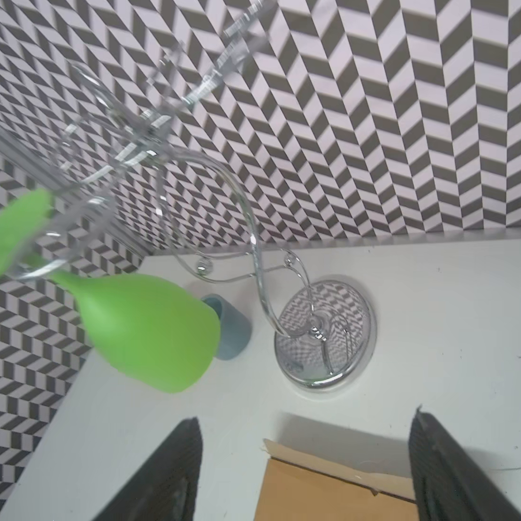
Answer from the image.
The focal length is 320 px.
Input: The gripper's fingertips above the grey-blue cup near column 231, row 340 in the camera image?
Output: No.
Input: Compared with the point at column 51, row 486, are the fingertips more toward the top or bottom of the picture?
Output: The fingertips are nearer the top of the picture than the point at column 51, row 486.
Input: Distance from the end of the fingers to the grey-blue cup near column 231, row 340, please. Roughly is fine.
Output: That's about 15 inches.
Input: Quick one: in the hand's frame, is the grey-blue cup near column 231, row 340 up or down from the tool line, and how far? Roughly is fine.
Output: It's 9 inches down in the gripper's frame.
